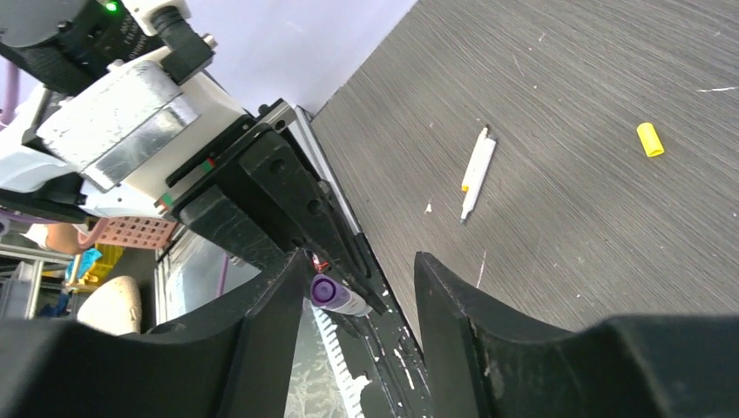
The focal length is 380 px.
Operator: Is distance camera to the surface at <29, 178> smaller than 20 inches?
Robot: Yes
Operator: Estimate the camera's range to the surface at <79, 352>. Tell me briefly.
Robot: That's 1.4 inches.
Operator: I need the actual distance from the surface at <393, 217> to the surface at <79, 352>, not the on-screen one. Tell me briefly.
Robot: Looks like 19.0 inches.
